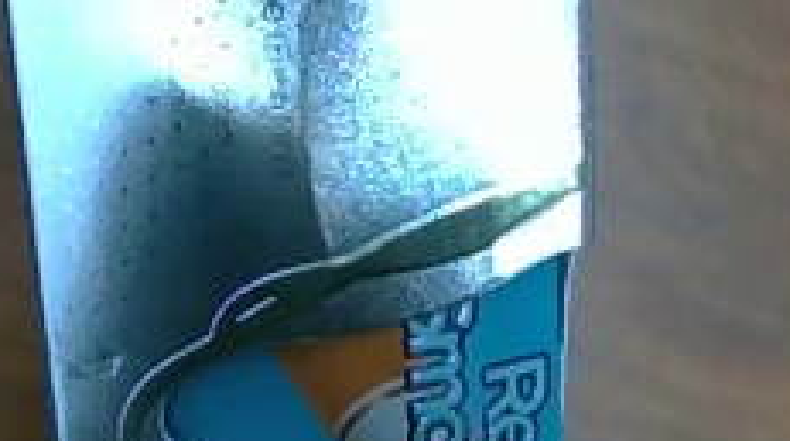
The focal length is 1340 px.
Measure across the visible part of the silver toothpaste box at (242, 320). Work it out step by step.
Real span ≈ 4.2 cm
Edge pixels: (49, 333), (565, 301)
Span in pixels = √((565 − 49)² + (333 − 301)²) = 517 px
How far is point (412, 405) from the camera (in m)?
0.11
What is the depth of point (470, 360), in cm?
11.1
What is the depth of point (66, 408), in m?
0.11
